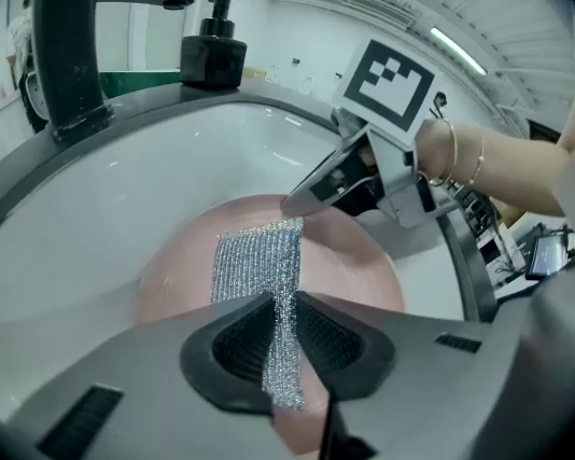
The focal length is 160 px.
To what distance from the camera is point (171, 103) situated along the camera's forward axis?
0.338ft

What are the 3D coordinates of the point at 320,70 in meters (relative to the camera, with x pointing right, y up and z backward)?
(0.794, 3.595, -2.690)

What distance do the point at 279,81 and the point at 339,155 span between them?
4.49 metres

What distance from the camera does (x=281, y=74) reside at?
2.87 metres

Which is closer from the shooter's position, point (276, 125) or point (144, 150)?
point (144, 150)

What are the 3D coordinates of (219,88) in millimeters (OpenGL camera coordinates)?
(-89, 185, -159)

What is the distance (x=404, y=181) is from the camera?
0.12 m

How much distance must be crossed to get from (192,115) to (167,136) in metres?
0.04

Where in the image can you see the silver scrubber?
[256,263]

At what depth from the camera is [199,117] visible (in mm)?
132

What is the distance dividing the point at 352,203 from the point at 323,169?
2.73 inches

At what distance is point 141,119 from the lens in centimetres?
8.4

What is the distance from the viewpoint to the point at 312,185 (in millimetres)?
147

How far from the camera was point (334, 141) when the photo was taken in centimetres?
20.2

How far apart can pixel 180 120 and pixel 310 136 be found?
0.16 meters

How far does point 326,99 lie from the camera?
3.12 metres
